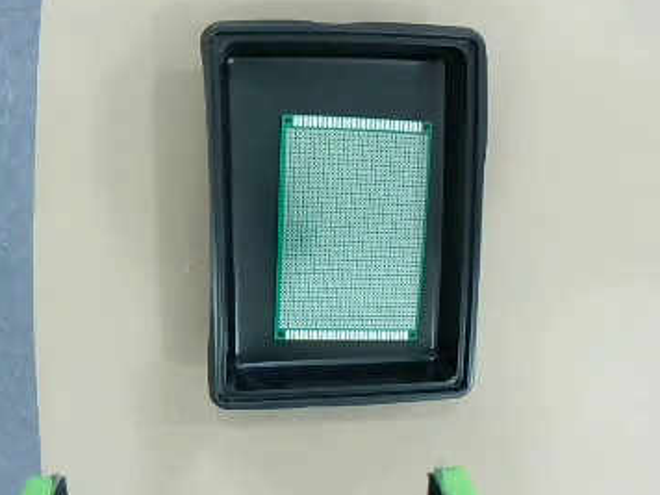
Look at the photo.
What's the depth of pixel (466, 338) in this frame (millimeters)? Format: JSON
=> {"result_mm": 342}
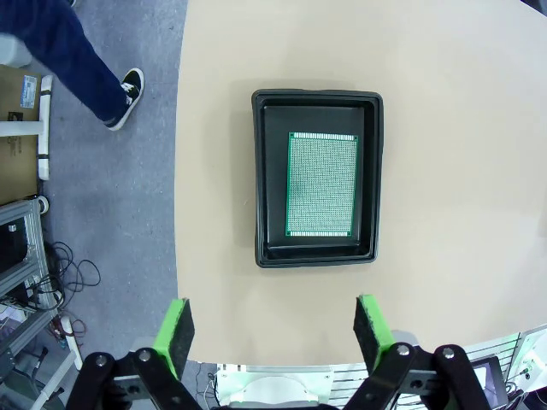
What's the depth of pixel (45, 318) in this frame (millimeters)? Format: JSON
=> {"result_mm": 1127}
